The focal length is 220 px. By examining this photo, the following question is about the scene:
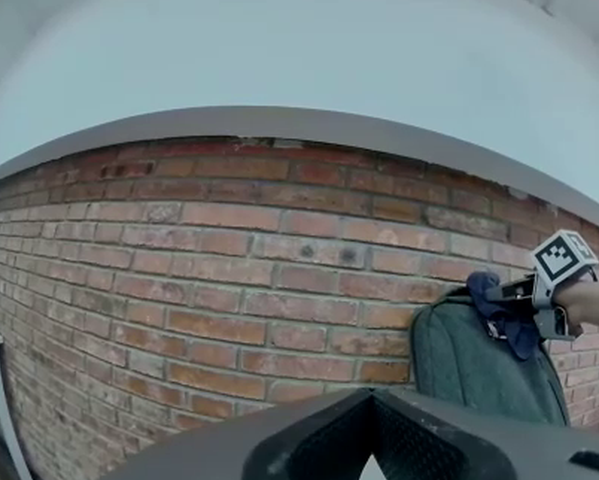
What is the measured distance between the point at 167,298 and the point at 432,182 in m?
0.655

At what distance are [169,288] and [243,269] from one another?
183mm

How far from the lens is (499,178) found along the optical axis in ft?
1.250

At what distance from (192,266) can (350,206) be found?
36.2 centimetres

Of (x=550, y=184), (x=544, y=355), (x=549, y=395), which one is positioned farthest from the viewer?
(x=550, y=184)

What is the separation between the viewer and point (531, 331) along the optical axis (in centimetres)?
22.3

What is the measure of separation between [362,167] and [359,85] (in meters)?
0.175

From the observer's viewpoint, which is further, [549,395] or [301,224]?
[301,224]

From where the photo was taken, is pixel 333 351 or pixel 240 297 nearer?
pixel 333 351

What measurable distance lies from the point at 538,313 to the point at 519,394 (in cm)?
13.2

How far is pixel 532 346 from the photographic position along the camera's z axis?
20.9 cm

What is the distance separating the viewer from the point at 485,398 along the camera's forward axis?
0.177m

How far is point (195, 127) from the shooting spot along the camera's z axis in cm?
48.4

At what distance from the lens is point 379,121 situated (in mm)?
365

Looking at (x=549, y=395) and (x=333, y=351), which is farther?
(x=333, y=351)

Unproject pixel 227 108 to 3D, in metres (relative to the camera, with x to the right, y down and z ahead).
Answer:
(-0.142, -0.244, 0.412)

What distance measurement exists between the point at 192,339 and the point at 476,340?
548 millimetres

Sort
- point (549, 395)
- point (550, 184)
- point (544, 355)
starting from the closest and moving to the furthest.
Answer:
point (549, 395) → point (544, 355) → point (550, 184)

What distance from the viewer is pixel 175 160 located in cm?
56.5

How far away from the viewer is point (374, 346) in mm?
395

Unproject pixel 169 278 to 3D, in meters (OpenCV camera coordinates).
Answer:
(-0.294, 0.075, 0.493)

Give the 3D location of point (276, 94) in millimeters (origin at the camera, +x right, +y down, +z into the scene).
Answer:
(-51, -257, 387)

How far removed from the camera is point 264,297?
0.451 metres
